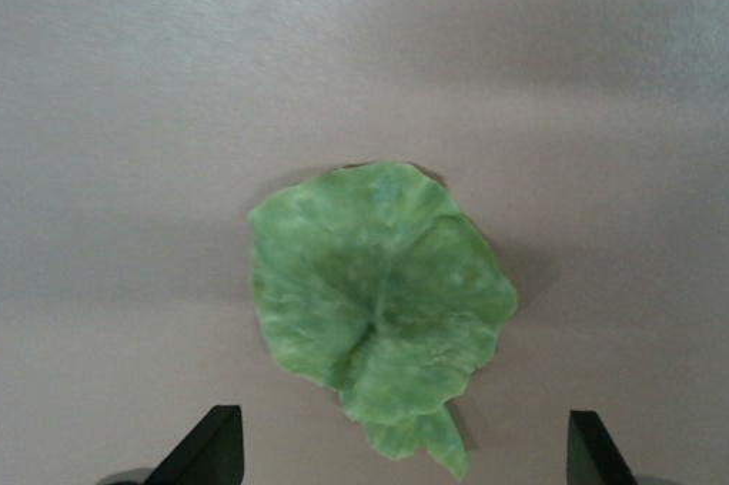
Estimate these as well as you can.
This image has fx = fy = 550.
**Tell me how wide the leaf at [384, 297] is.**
Around 11.1cm

